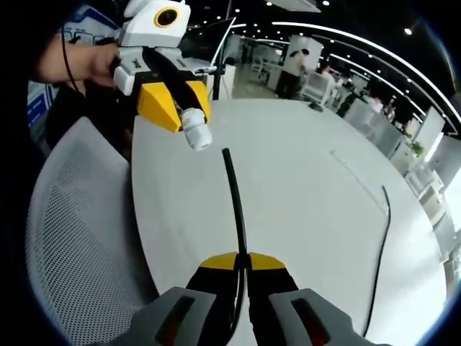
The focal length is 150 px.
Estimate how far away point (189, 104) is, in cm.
12.3
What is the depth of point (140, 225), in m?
0.207
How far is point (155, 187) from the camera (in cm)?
26.3
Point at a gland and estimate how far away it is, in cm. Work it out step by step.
Location: (196, 130)
Edge pixels: (184, 133), (207, 124)
Apparent span = √((207 - 184)² + (133 - 124)²) = 25 px
Actual span ≈ 1.8 cm
Depth = focal length · actual span / apparent span = 150 · 1.8 / 25 = 10.8 cm
